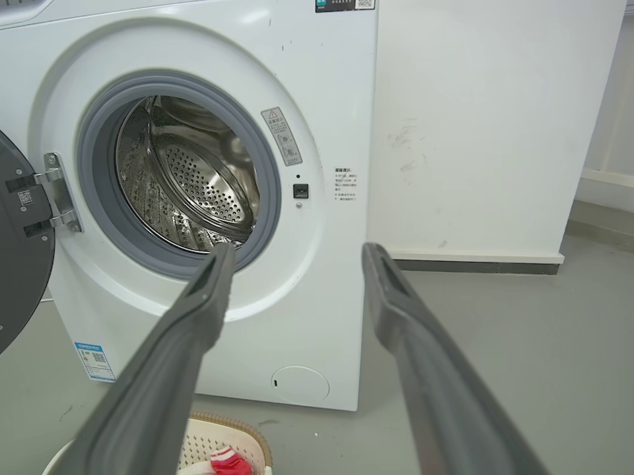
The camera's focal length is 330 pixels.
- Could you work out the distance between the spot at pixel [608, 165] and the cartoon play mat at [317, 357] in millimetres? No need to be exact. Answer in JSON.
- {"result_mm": null}
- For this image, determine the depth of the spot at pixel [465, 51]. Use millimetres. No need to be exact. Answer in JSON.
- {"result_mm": 878}
